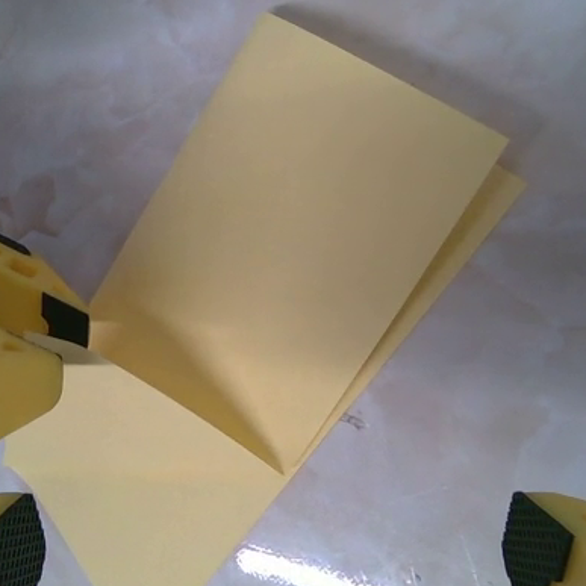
**how do i move the hand so it points straight at the paper near x=306, y=226, left/right and up/down
(Unit: m)**
0.010 meters to the right, then 0.013 meters up.

**After a 0.2 meters push forward along its pointing axis, is the end effector still shy of the paper near x=306, y=226?**
No.

